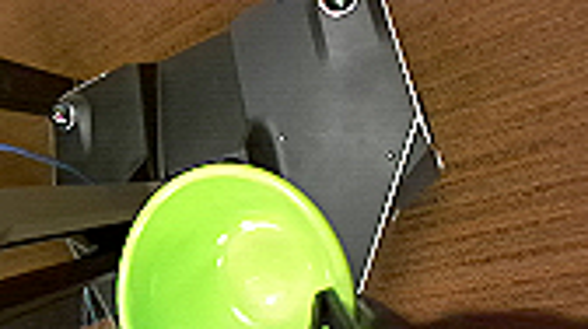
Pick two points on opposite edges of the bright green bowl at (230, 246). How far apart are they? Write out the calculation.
Real span ≈ 9.5 cm
Edges: (127, 246), (337, 246)
Span in pixels = 337 - 127 = 210 px
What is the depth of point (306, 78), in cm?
44.1
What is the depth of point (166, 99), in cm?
57.8
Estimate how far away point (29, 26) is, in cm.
101.8
